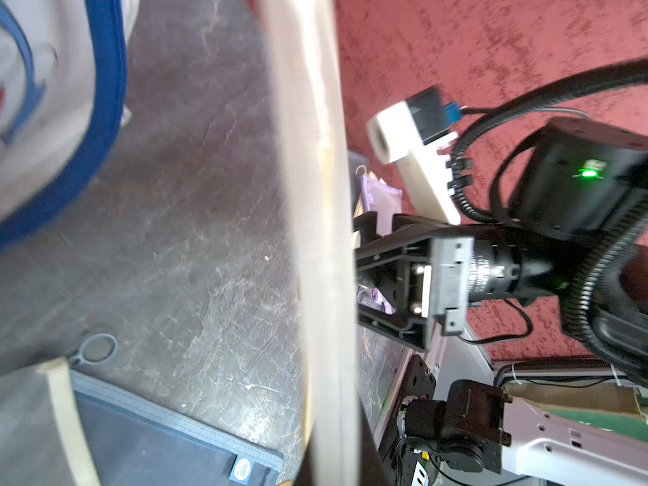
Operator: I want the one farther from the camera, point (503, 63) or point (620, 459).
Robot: point (503, 63)
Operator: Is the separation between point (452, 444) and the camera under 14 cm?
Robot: no
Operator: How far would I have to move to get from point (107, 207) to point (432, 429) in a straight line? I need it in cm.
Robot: 44.3 cm
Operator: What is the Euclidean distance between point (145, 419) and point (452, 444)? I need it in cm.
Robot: 32.3 cm
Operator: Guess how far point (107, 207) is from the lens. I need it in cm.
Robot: 26.9 cm
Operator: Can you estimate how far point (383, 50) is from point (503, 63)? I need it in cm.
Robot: 19.3 cm
